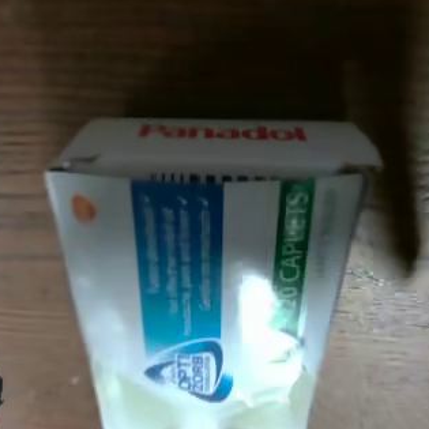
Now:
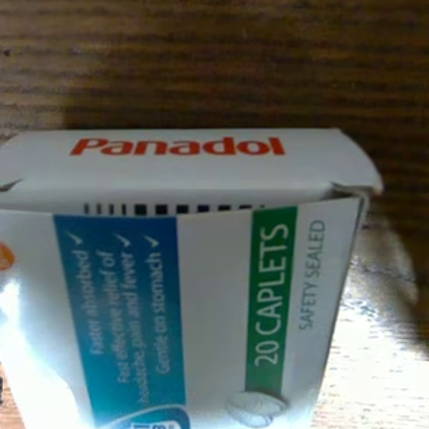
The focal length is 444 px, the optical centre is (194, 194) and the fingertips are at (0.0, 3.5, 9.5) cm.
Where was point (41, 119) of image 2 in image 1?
[106, 108]
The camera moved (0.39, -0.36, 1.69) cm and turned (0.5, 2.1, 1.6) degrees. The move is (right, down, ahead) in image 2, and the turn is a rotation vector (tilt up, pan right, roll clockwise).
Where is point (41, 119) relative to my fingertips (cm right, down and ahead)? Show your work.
Same point in image 1: (106, 108)
Lens distortion: small
Without the rotation = (106, 108) rotated by (-0.5, -2.1, -1.6) degrees = (87, 114)
Parallax in x = 87 - 41 = 46 px
Pixels from centre = 87 - 194 = -107 px
Depth = (focal length * move right - pixels from centre * move ahead) / parallax = (444 * 0.39 - (-107) * 1.69) / 46 = (173.16 - (-180.83)) / 46 = 353.99 / 46 = 7.7 cm
Right of the camera = (x - centre x) * depth / focal length = (41 - 194) * 7.7 / 444 = -2.7 cm
Down from the camera = (y - centre y) * depth / focal length = (119 - 194) * 7.7 / 444 = -1.3 cm
From the fingertips = (right, down, depth) - fingertips = (-2.7, -1.3, 7.7) - (0.0, 3.5, 9.5) = (-2.7, -4.8, -1.8) cm
Between the fingers? no
